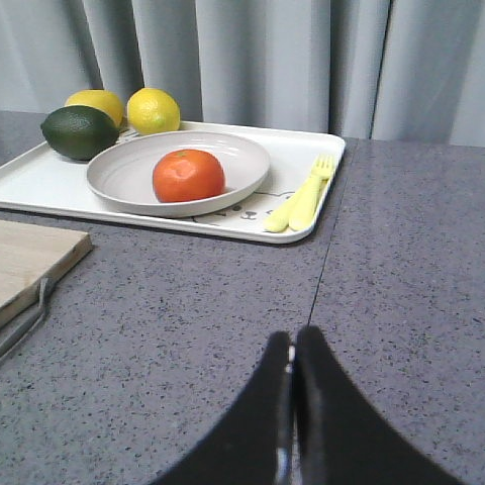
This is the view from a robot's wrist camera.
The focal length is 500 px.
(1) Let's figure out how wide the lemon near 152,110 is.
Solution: approx. 6.4 cm
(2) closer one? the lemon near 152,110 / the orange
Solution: the orange
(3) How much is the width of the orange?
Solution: approx. 6.8 cm
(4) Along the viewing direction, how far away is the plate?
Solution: approx. 58.2 cm
